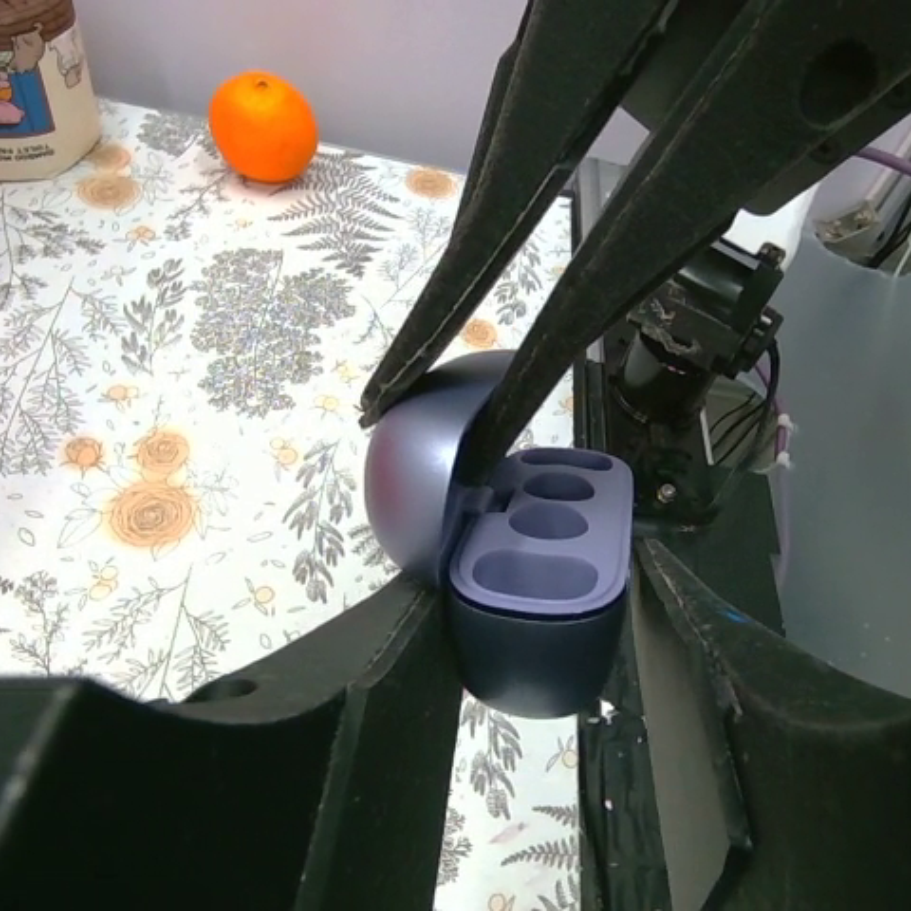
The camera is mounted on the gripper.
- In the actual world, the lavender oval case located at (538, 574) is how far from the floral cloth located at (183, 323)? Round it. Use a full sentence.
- The estimated distance from the floral cloth located at (183, 323) to the lavender oval case located at (538, 574) is 0.45m.
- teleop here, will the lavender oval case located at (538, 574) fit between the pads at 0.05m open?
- Yes.
